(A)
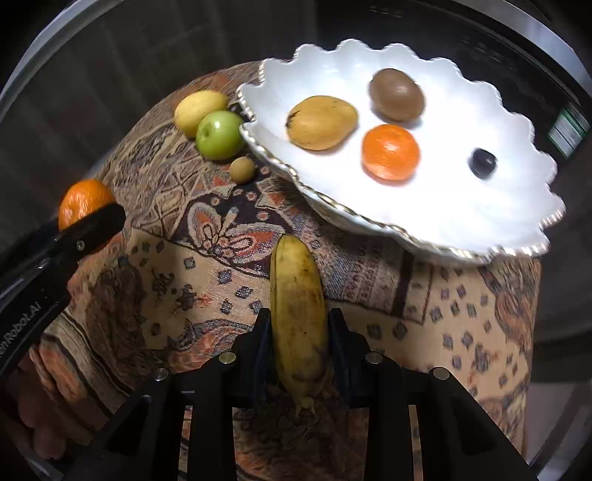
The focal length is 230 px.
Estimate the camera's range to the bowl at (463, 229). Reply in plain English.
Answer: The z-distance from the camera to the bowl at (463, 229) is 13.6 centimetres.
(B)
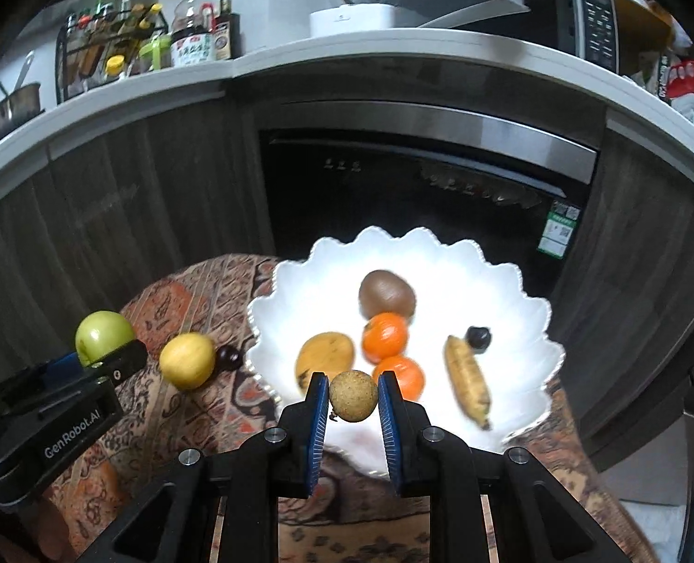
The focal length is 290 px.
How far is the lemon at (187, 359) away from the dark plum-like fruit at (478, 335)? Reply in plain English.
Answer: The vector from the lemon at (187, 359) to the dark plum-like fruit at (478, 335) has a length of 28.4 centimetres.
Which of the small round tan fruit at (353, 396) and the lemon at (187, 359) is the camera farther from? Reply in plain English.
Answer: Between the small round tan fruit at (353, 396) and the lemon at (187, 359), the object deeper in the scene is the lemon.
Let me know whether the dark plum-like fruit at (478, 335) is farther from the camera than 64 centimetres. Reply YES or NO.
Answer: NO
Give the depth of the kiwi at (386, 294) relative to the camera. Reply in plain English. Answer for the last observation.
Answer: In camera coordinates, the kiwi at (386, 294) has a depth of 28.3 centimetres.
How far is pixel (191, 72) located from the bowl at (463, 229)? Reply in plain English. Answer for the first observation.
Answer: distance from pixel (191, 72) to the bowl at (463, 229) is roughly 56.0 centimetres
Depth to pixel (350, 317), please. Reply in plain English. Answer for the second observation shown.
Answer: Measured from the camera, pixel (350, 317) is 31.7 centimetres away.
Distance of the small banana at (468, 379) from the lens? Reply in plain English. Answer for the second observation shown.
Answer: The small banana at (468, 379) sits 21.9 centimetres from the camera.
